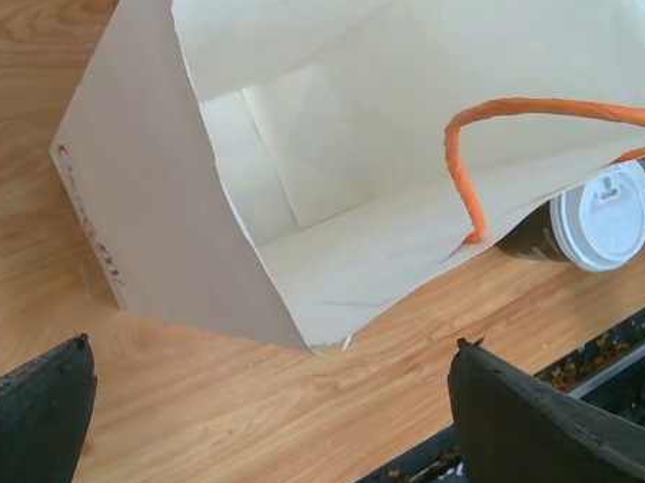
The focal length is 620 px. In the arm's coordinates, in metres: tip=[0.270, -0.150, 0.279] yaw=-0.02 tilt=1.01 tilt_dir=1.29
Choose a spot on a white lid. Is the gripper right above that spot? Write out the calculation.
White lid: at (605, 207)
Spot straight below the gripper: (109, 327)
Error right in the image ≈ 0.326 m
Error up in the image ≈ 0.090 m
Image right, in the arm's axes = (cos(yaw), sin(yaw)) = (cos(-0.02), sin(-0.02)) = (1.000, -0.020)
Image up, in the arm's axes = (-sin(yaw), cos(yaw)) = (0.020, 1.000)
Move = error right · image right + error up · image up = 0.326 · (1.000, -0.020) + 0.090 · (0.020, 1.000) = (0.328, 0.083) m
Goal = tip + move = (0.270, -0.150) + (0.328, 0.083) = (0.598, -0.067) m
Length of the move = √(0.328² + 0.083²) = 0.338 m
Lined up (within 0.02 m)? 0.338 ≥ 0.02, so no
